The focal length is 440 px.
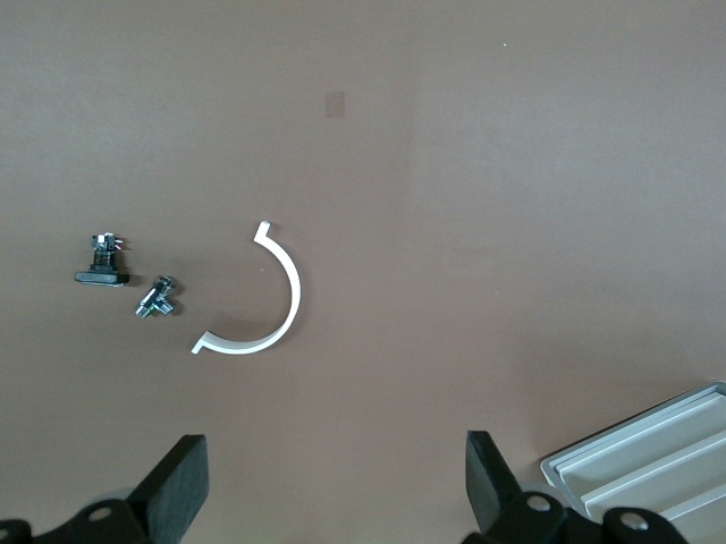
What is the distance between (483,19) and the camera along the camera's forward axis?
1.691ft

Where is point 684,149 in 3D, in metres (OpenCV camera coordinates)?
(0.403, -0.162, 0.551)

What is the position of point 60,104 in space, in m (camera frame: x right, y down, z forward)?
(-0.366, -0.206, 0.521)

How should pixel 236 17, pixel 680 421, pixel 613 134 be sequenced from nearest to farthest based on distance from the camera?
pixel 236 17 → pixel 613 134 → pixel 680 421

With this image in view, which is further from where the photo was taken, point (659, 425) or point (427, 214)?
point (659, 425)

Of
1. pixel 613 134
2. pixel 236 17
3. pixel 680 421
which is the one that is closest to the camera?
pixel 236 17

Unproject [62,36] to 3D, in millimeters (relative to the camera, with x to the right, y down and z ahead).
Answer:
(-353, -279, 507)

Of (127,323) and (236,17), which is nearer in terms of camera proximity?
(236,17)

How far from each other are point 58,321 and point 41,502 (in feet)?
0.909

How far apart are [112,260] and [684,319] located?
0.762m

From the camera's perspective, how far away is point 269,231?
21.99 inches

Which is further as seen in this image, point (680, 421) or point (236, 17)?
point (680, 421)

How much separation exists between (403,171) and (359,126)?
7.7 centimetres

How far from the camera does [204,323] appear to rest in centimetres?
58.0

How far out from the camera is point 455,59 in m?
0.523

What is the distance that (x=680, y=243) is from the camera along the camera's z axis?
1.889ft

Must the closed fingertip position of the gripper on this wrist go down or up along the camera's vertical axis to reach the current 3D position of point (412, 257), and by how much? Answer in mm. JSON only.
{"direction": "up", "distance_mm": 87}

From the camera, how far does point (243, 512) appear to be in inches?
25.19

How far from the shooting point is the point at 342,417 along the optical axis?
61.3 centimetres

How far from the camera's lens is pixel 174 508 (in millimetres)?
124

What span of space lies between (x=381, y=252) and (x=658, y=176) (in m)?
0.367

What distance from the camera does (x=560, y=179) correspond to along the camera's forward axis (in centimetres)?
55.6

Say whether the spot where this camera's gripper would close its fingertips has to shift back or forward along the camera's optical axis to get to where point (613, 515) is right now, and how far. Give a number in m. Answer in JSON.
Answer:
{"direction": "back", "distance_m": 0.065}

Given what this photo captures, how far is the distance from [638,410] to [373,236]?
455mm

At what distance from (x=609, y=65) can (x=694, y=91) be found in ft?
0.371

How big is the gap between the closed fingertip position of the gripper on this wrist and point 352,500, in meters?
0.546

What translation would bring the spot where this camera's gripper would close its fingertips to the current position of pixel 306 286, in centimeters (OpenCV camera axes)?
(-6.7, -5.0, 41.0)
